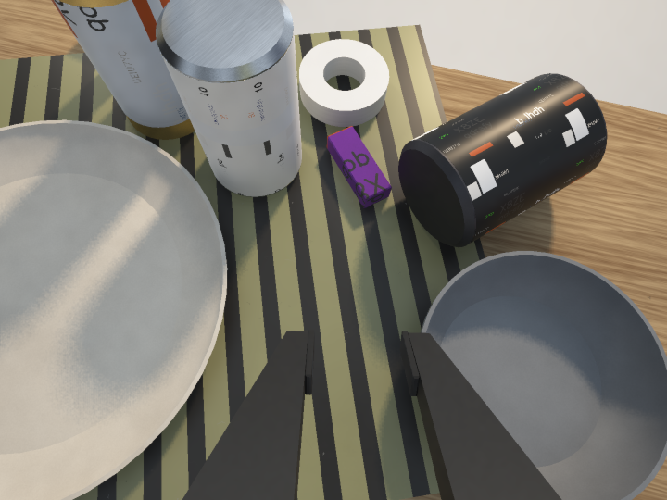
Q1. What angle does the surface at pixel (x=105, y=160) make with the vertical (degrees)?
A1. 66°

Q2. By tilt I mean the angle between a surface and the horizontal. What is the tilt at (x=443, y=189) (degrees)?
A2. 90°

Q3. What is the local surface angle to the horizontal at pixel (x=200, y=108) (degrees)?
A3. 90°

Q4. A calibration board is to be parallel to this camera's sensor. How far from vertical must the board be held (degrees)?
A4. 69°

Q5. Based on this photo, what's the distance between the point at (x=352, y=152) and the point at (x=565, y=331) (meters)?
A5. 0.18 m

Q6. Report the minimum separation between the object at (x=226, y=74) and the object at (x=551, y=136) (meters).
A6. 0.07 m

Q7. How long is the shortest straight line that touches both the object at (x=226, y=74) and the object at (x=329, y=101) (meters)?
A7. 0.02 m

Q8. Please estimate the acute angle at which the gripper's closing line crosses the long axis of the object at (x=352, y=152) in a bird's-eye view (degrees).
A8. 61°

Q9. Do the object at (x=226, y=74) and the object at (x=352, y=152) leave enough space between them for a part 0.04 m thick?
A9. nope

